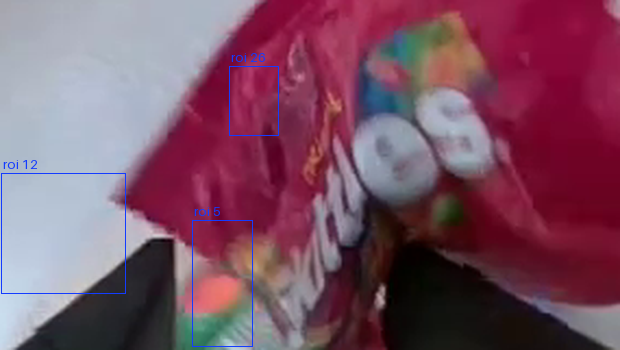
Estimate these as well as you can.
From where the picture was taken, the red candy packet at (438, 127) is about 9.3 centimeters away.
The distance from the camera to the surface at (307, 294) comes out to 10.3 centimeters.
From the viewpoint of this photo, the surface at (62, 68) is 31.2 centimeters away.
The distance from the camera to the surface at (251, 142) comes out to 10.4 centimeters.
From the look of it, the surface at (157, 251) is 9.8 centimeters from the camera.
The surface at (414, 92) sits 9.3 centimeters from the camera.
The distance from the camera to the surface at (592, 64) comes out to 9.3 centimeters.
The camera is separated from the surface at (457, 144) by 9.4 centimeters.
